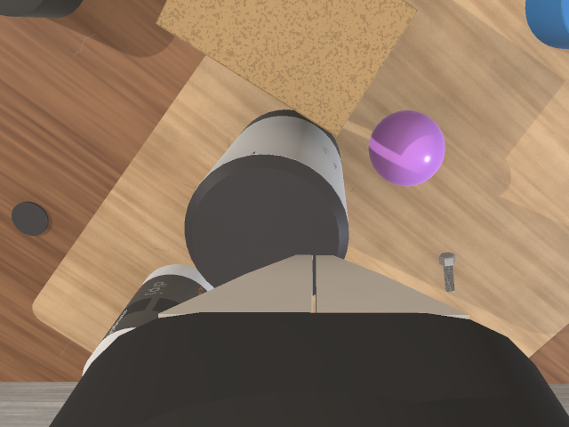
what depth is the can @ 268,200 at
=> 19.3 cm
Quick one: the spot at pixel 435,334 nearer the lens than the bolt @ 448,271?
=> Yes
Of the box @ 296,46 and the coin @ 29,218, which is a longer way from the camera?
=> The coin
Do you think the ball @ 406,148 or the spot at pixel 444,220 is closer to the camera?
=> The ball @ 406,148
